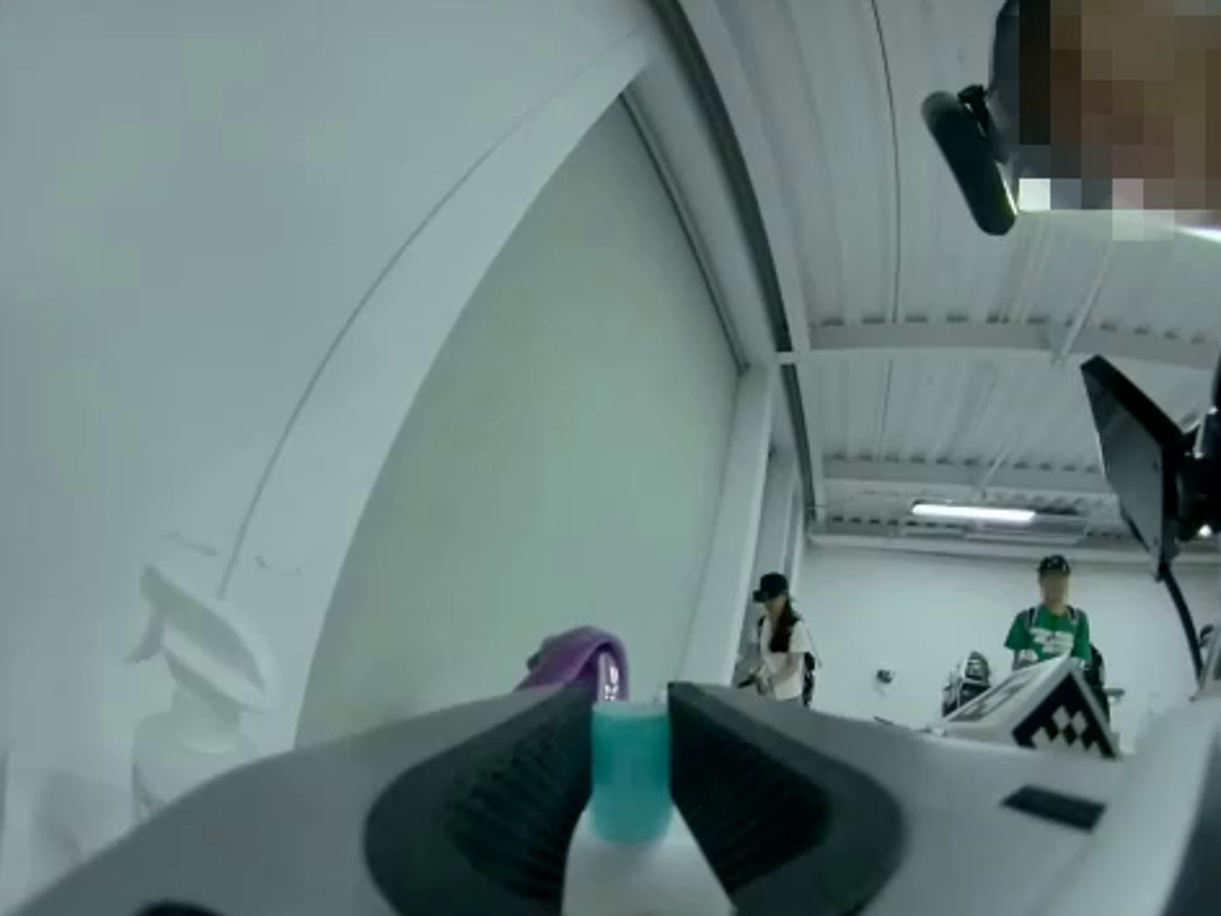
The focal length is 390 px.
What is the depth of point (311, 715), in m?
0.398
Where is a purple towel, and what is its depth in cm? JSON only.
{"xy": [580, 653], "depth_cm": 39.5}
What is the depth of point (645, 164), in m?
1.092
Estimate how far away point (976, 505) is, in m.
2.933
